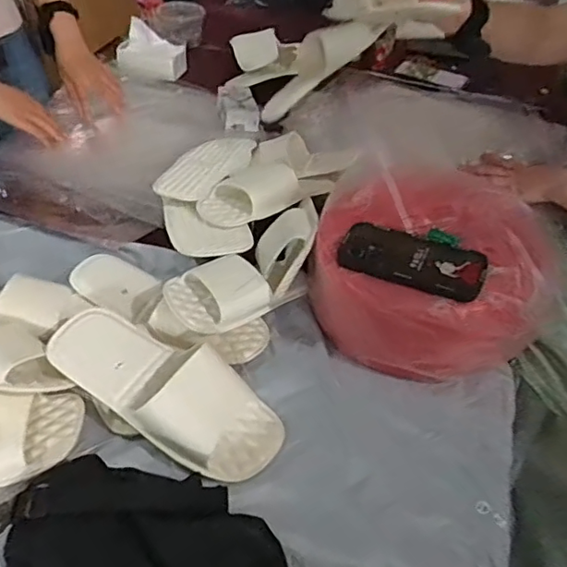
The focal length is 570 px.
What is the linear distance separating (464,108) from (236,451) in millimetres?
784

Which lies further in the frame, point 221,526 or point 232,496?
point 232,496

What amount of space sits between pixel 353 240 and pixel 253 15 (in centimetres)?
110.8

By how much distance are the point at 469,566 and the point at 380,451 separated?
13.5 centimetres

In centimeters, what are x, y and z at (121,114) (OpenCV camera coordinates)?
(-32.0, -33.5, 113.2)

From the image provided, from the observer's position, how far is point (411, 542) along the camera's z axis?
1.774ft

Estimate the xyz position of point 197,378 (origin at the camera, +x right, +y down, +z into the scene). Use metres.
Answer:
(-0.093, 0.102, 0.616)

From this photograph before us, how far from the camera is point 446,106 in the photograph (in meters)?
1.081

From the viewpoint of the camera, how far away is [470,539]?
552mm

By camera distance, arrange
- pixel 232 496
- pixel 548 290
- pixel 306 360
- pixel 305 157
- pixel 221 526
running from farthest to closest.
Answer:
pixel 305 157 → pixel 306 360 → pixel 548 290 → pixel 232 496 → pixel 221 526

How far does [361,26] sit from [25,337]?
2.075 feet

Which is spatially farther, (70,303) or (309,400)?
(70,303)

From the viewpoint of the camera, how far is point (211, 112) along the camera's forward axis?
1137 mm

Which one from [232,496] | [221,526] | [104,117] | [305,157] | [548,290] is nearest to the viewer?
[221,526]

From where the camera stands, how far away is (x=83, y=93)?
113.2cm

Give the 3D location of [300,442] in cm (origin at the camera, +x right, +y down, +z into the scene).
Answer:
(1.8, 17.2, 61.8)

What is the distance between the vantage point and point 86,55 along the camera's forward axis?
1131 mm

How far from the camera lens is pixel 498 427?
2.169 feet

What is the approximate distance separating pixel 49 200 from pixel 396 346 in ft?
2.048

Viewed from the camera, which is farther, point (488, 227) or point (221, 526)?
point (488, 227)

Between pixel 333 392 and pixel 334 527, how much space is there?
162mm

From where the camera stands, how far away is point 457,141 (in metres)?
1.100

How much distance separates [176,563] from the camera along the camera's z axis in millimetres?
462
